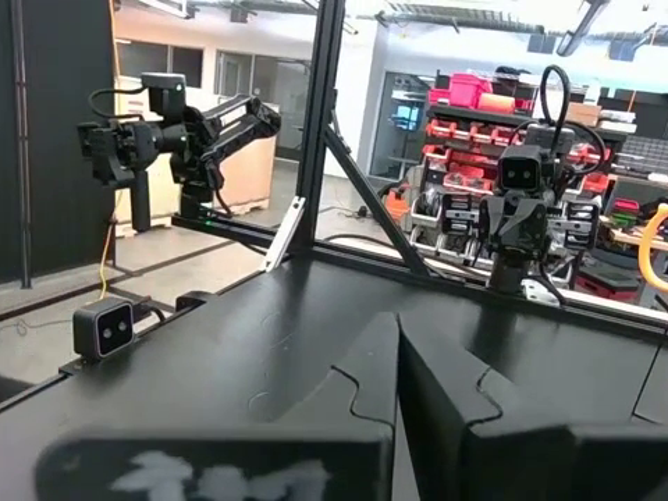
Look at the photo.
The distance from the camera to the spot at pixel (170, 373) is 0.424 metres.
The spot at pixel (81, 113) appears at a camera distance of 2.361 metres.
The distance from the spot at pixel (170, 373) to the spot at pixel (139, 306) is 0.084 metres.
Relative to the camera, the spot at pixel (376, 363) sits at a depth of 0.074 metres.
